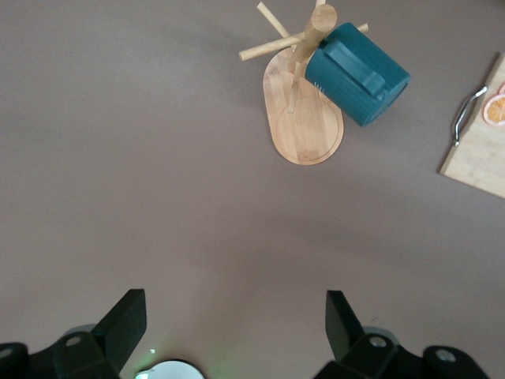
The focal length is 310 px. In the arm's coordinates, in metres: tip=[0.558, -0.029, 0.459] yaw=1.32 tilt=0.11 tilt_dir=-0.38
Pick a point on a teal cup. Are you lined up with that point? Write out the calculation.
Teal cup: pixel (358, 76)
Where the gripper would land: (253, 178)
Offset right in the image ≈ 0.122 m
Offset up in the image ≈ 0.150 m
Image right, in the arm's axes = (cos(yaw), sin(yaw)) = (cos(1.32), sin(1.32)) = (0.248, 0.969)
Image up, in the arm's axes = (-sin(yaw), cos(yaw)) = (-0.969, 0.248)
Move = offset right × image right + offset up × image up = 0.122 × (0.248, 0.969) + 0.150 × (-0.969, 0.248) = (-0.115, 0.155) m
New position = tip + move = (0.558, -0.029) + (-0.115, 0.155) = (0.443, 0.126) m
Distance to move = √((-0.115)² + 0.155²) = 0.193 m
Lined up (within 0.02 m)? 0.193 ≥ 0.02, so no
